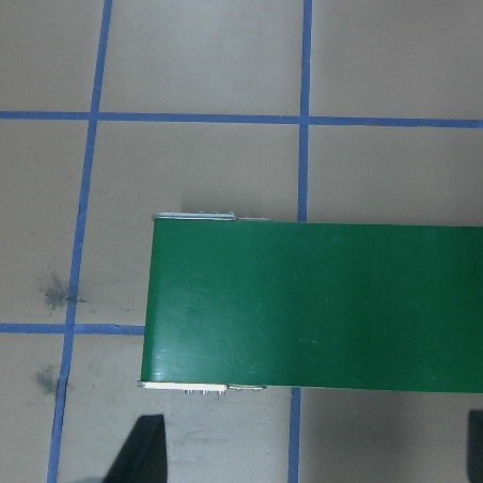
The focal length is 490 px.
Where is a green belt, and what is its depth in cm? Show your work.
Pixel: (393, 308)
Edge pixels: (377, 388), (380, 226)
Size in the image = sqrt((380 - 377)^2 + (388 - 226)^2) = 162 px
Real size: about 14.7 cm
Depth = focal length * real size / size in the image = 490 * 14.7 / 162 = 44.5 cm
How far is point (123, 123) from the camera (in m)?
0.571
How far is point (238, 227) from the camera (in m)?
0.469
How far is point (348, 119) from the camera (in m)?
0.563
